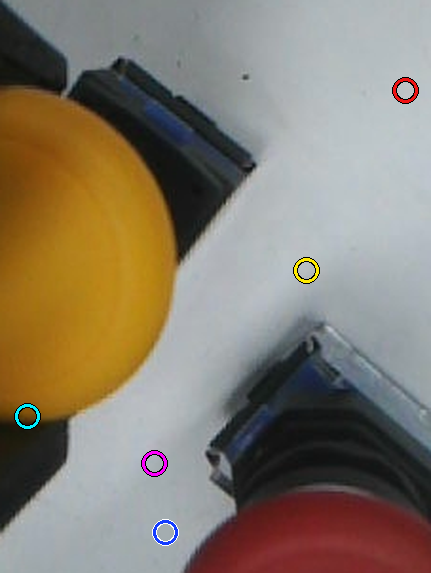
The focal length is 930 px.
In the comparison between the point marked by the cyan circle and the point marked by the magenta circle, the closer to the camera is the point marked by the cyan circle.
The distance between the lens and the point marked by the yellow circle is 18 cm.
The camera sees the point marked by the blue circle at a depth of 19 cm.
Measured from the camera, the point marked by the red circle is 17 cm away.
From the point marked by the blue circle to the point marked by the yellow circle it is 6 cm.
